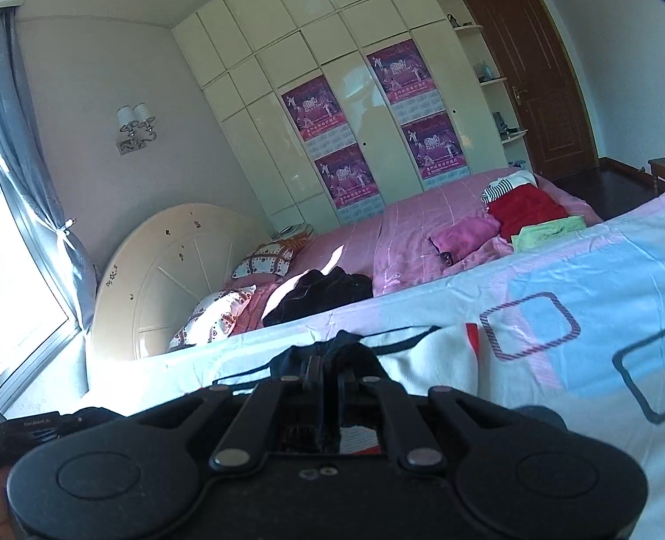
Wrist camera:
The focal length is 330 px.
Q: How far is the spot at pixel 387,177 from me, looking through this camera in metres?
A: I'd say 2.52 m.
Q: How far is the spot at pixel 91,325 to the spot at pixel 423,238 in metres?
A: Somewhere around 1.46 m.
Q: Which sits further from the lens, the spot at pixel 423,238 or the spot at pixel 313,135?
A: The spot at pixel 313,135.
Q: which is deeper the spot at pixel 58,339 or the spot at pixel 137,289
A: The spot at pixel 137,289, I'd say.
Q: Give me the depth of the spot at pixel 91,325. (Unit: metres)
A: It's 1.11 m away.
